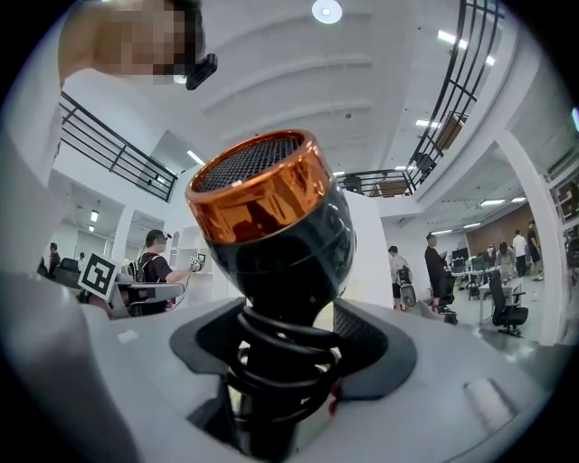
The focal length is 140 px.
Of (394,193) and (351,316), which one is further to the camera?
(394,193)

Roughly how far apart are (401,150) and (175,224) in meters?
7.244

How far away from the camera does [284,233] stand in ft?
0.227

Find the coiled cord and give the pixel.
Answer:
(276,348)

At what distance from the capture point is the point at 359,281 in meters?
1.185

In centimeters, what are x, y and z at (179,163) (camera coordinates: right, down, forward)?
(-358.5, -221.7, 353.8)

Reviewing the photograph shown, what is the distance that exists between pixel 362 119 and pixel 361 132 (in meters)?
0.494

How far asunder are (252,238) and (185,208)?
316.1 centimetres

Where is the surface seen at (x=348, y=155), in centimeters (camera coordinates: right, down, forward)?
(249.7, -306.2, 494.8)

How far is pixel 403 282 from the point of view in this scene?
1916mm

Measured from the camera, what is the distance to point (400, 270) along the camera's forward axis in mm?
2036

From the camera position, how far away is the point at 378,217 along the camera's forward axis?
1.355 metres

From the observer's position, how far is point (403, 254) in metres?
3.009

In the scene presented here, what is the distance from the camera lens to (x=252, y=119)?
3424 mm

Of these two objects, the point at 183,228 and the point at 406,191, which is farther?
the point at 406,191

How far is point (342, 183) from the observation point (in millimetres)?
3410

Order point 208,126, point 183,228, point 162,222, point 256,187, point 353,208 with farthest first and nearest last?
point 208,126, point 162,222, point 183,228, point 353,208, point 256,187

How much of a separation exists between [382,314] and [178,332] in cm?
11.1
